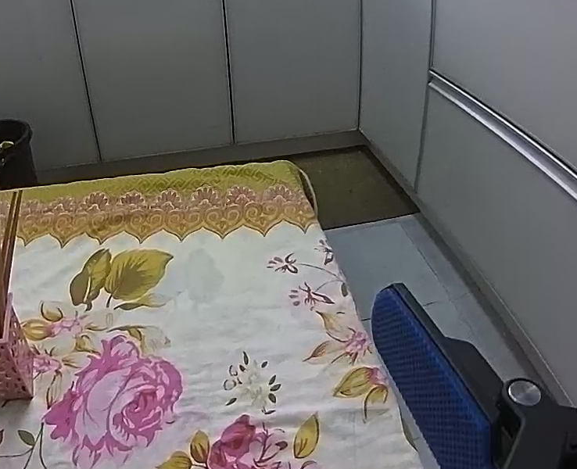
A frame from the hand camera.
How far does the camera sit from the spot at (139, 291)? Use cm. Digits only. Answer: 61.4
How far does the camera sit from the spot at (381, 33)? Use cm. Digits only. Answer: 121.0
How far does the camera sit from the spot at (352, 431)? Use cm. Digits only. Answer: 46.1
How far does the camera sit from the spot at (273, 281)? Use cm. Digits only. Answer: 64.1
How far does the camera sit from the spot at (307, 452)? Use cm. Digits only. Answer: 44.2
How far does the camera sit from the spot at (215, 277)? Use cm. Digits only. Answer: 64.2
